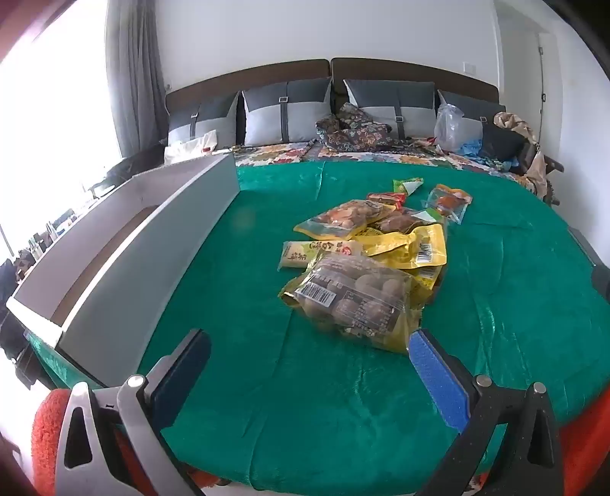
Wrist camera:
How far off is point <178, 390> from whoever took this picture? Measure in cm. Around 6.9 cm
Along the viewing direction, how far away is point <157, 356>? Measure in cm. Around 20.0 cm
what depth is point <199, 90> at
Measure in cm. Around 125.6 cm
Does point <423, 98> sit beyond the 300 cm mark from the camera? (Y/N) N
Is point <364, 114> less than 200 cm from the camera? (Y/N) Y
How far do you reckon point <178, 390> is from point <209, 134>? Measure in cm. Around 156.5 cm
